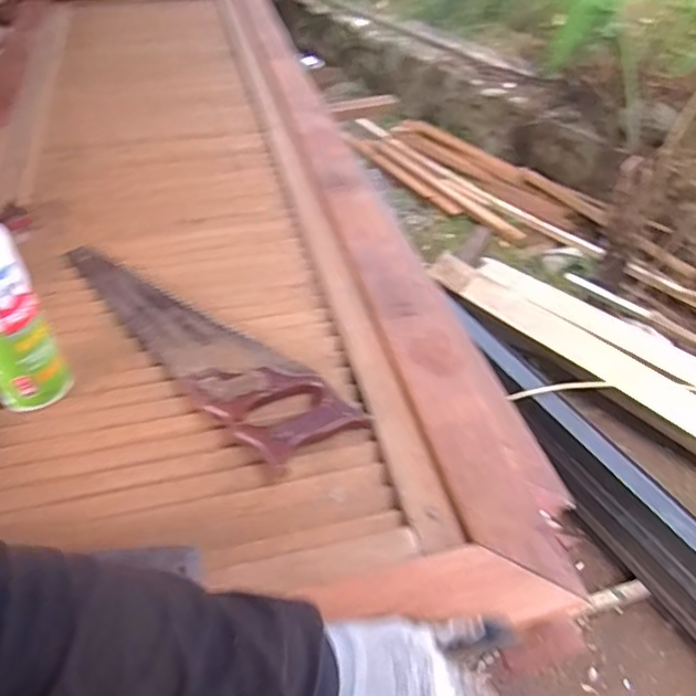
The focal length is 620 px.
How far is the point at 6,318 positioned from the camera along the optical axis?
1.771 feet

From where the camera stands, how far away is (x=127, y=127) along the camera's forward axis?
1.08m

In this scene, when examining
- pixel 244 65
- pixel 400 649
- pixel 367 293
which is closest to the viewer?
pixel 400 649

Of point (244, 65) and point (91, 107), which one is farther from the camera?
point (244, 65)

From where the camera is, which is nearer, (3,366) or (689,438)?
(3,366)

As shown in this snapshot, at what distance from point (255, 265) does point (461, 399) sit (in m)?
0.34

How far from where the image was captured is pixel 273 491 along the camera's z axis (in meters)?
0.55

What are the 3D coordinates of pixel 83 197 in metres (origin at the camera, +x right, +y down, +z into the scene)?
(-0.390, -0.222, 0.909)

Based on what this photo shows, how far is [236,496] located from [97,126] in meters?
0.81

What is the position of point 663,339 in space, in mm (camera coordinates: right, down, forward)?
(1338, -35, 2618)

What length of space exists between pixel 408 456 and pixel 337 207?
421 millimetres

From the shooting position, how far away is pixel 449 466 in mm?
550

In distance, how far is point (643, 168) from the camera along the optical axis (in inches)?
98.16

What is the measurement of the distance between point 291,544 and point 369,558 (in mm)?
66

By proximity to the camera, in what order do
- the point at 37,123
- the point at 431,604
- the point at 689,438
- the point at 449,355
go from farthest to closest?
1. the point at 689,438
2. the point at 37,123
3. the point at 449,355
4. the point at 431,604

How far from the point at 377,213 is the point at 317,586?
50.7 centimetres

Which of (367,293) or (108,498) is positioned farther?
(367,293)

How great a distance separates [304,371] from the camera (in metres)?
0.64

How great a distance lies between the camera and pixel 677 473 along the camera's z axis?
234.5 centimetres

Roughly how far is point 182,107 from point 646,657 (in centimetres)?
196.3

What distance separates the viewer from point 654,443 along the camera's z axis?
2.44 meters

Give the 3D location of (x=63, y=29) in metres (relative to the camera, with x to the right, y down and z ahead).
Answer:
(-0.661, -0.741, 1.434)

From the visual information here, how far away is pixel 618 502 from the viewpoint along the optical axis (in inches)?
75.14
